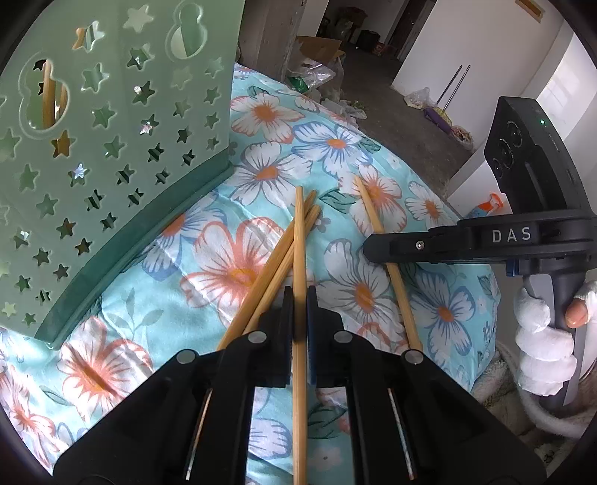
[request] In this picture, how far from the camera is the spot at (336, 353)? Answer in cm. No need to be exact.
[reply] About 7 cm.
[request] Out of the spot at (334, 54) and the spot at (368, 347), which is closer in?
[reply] The spot at (368, 347), it seems.
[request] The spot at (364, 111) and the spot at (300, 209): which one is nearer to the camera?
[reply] It's the spot at (300, 209).
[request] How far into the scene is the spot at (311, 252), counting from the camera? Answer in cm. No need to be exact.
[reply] Somewhere near 14 cm.
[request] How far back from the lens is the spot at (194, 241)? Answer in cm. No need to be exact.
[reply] Somewhere near 12 cm.
